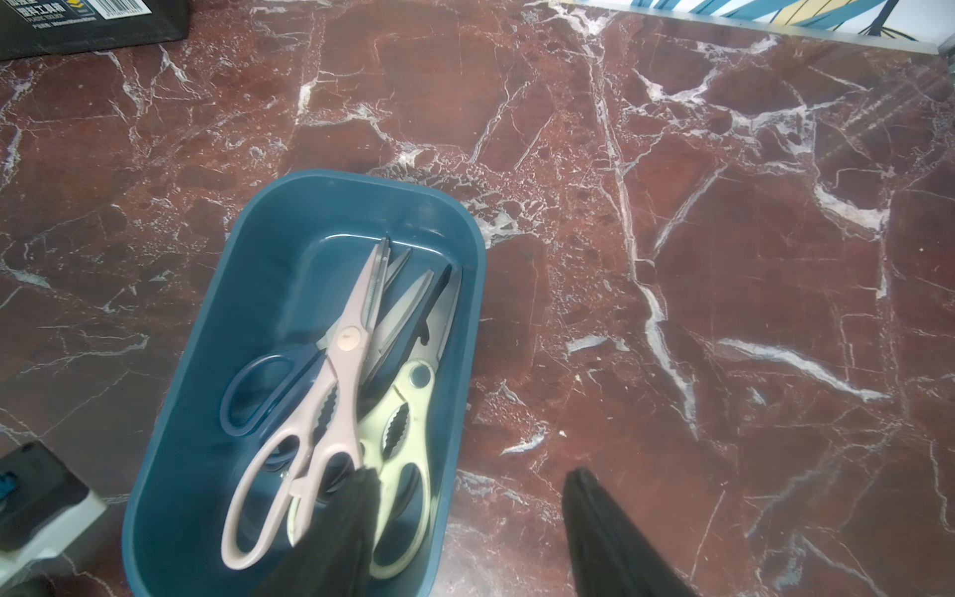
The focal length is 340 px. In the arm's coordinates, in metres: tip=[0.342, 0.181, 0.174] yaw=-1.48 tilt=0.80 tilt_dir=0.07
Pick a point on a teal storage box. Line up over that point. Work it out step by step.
Teal storage box: pixel (362, 179)
Where the gripper would land: (466, 447)
Offset right in the picture ~ -0.074 m
Offset up in the picture ~ 0.161 m
Picture right, in the arm's axes = (cos(yaw), sin(yaw)) = (cos(-1.48), sin(-1.48)) = (0.091, -0.996)
Picture up, in the arm's axes = (-sin(yaw), cos(yaw)) = (0.996, 0.091)
Move = offset right * picture right + offset up * picture up = -0.074 * (0.091, -0.996) + 0.161 * (0.996, 0.091) = (0.154, 0.088) m
New position = tip + move = (0.342, 0.181) + (0.154, 0.088) = (0.496, 0.269) m
Distance to move = sqrt(0.154**2 + 0.088**2) = 0.177 m
Lined up before moving (within 0.02 m)? 0.177 >= 0.02, so no
